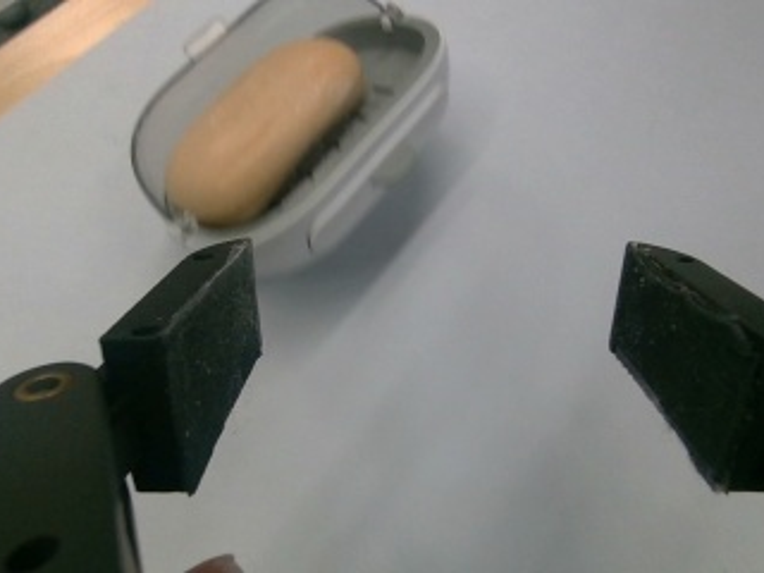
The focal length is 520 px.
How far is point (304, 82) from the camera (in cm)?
18.7
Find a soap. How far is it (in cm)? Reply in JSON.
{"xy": [263, 130], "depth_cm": 18.1}
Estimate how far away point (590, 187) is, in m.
0.243
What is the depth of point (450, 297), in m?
0.225
